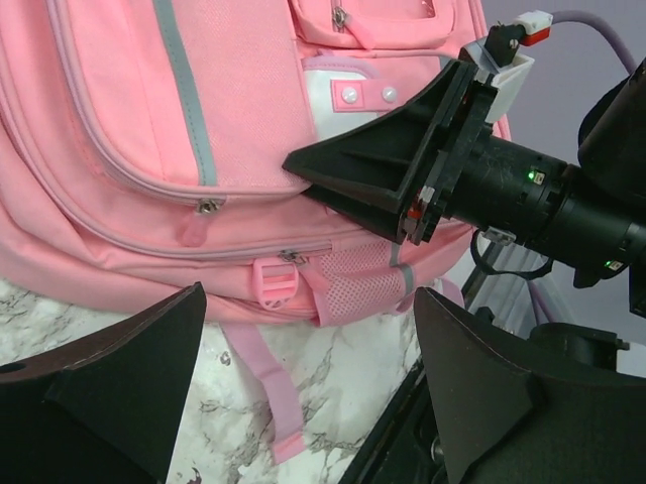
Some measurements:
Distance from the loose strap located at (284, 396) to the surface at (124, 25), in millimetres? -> 261 millimetres
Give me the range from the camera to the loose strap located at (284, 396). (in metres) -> 0.304 metres
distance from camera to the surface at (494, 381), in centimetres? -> 8.1 centimetres
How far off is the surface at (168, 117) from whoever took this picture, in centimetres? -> 20.6 centimetres
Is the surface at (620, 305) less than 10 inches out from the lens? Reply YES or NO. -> NO
